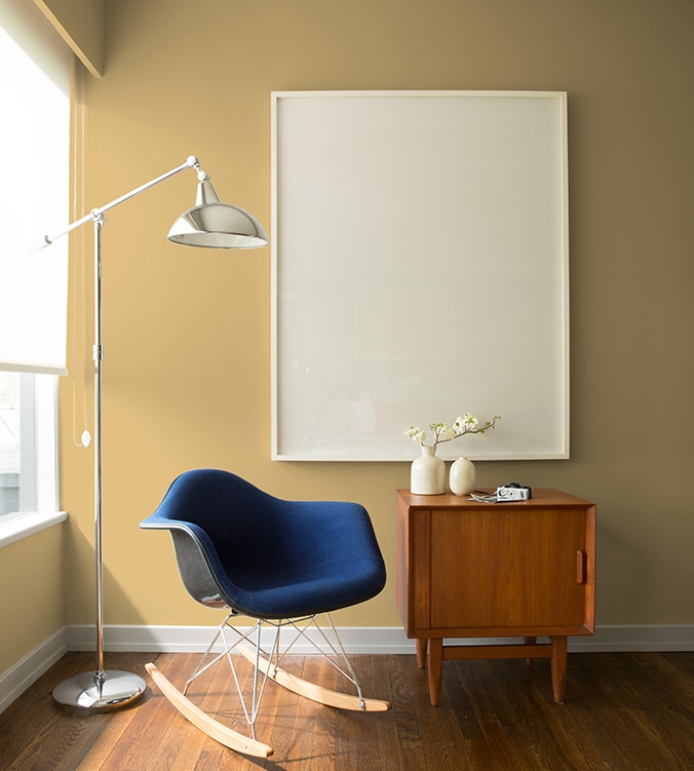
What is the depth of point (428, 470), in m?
3.06
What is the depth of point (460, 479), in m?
3.04
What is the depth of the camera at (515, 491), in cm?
291.6
